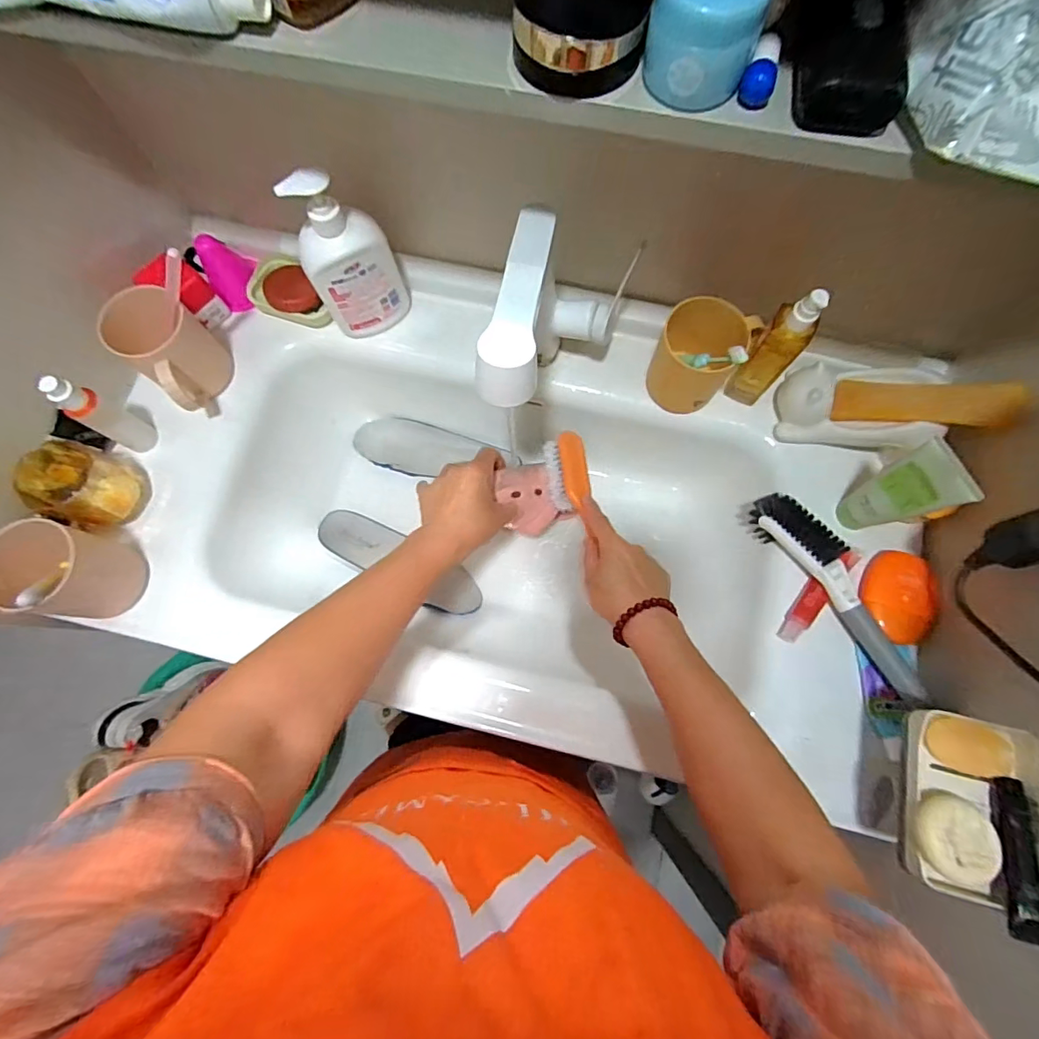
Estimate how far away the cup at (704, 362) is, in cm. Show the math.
Opposite edges: (727, 301), (663, 410)
True size ~ 13.6 cm
Size in the image = sqrt((727 - 663)**2 + (410 - 301)**2) = 126 px
Focal length ~ 510 px
Depth = focal length * true size / size in the image = 510 * 13.6 / 126 = 55.0 cm
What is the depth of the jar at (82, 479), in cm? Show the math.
Opposite edges: (14, 468), (147, 504)
True size ~ 15.4 cm
Size in the image = sqrt((147 - 14)**2 + (504 - 468)**2) = 138 px
Depth = focal length * true size / size in the image = 510 * 15.4 / 138 = 56.9 cm
